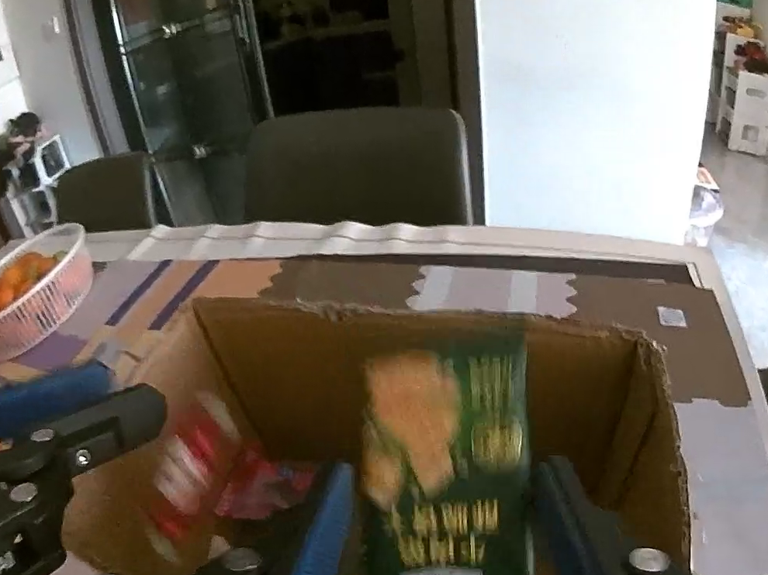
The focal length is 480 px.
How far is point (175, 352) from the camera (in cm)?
21.8
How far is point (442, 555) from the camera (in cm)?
10.5
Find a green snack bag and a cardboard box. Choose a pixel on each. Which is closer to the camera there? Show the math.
Green snack bag: pixel (447, 457), depth ≈ 11.1 cm
Cardboard box: pixel (288, 366), depth ≈ 24.4 cm
Depths: 11.1 < 24.4
Closer: green snack bag
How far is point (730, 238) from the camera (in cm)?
186.2
